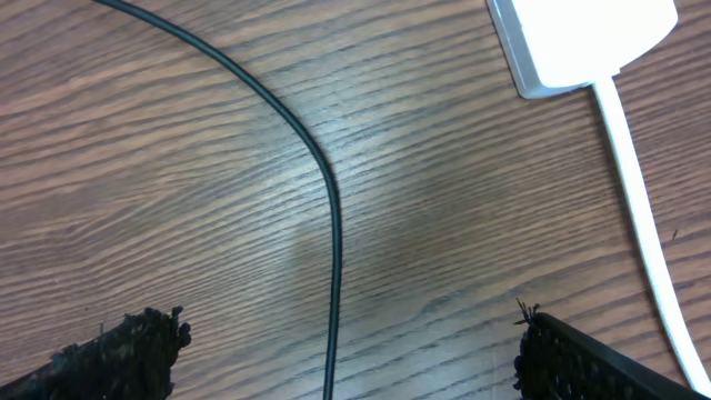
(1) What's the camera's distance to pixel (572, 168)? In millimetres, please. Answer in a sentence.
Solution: The camera is 176 mm from pixel (572, 168).
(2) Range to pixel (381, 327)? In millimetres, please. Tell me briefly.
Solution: Roughly 184 mm.
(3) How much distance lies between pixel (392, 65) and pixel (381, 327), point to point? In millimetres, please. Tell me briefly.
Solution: About 132 mm, straight-line.
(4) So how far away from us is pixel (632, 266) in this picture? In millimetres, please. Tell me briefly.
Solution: 176 mm.
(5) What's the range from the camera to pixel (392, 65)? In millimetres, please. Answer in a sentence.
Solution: It's roughly 179 mm from the lens.
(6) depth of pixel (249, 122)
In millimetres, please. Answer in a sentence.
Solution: That's 184 mm.
